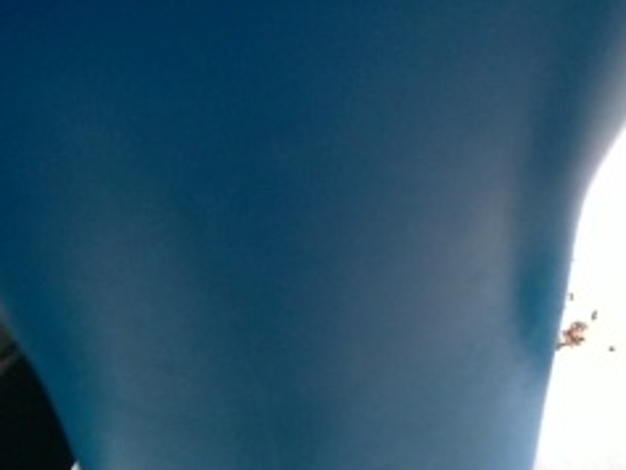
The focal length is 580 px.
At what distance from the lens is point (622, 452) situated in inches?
5.60

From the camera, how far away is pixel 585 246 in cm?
20.1

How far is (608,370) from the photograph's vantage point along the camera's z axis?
0.16 meters

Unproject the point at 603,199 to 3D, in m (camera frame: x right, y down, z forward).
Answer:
(0.112, -0.014, 0.219)

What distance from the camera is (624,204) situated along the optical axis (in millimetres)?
216

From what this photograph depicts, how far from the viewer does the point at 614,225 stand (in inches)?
8.17

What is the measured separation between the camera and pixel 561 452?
0.14 meters

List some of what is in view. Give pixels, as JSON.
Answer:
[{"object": "bottle", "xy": [297, 212]}]

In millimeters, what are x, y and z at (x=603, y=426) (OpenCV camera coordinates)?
(78, 51, 148)

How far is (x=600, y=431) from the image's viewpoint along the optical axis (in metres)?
0.15

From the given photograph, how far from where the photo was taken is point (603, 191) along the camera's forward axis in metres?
0.22
